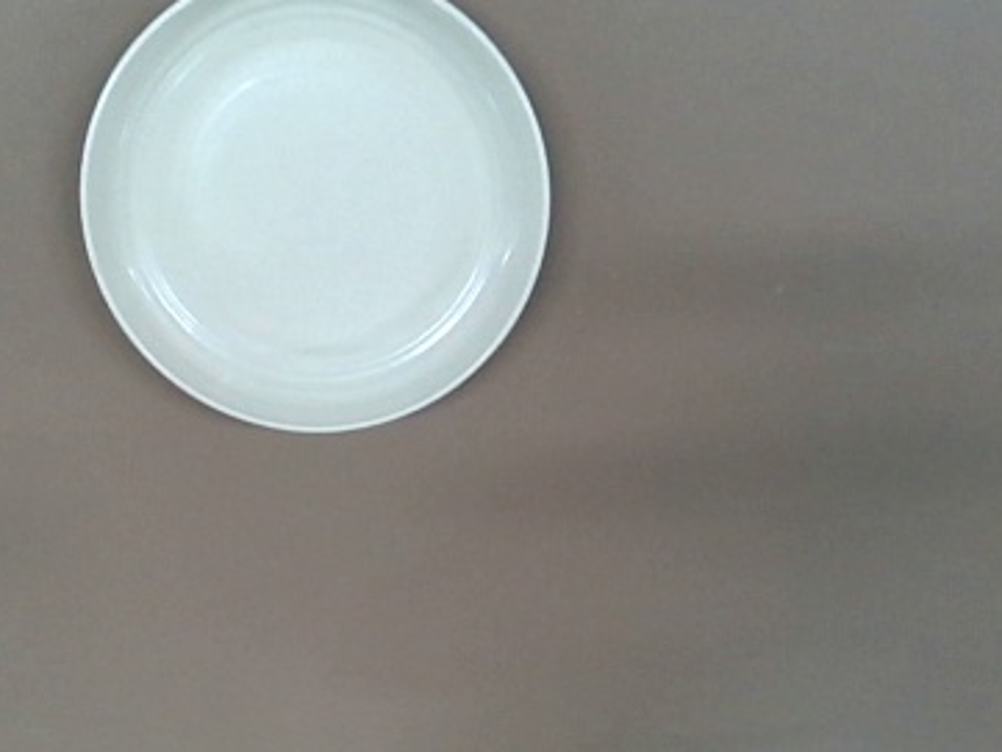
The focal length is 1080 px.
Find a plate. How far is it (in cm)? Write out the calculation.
Pixel: (317, 167)
Opposite edges: (81, 195), (548, 195)
Apparent span = 548 − 81 = 467 px
True span ≈ 19.7 cm
Depth = focal length × true span / apparent span = 1080 × 19.7 / 467 = 45.6 cm
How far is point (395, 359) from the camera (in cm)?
49.6
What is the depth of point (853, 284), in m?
0.49
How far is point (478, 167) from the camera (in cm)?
46.4
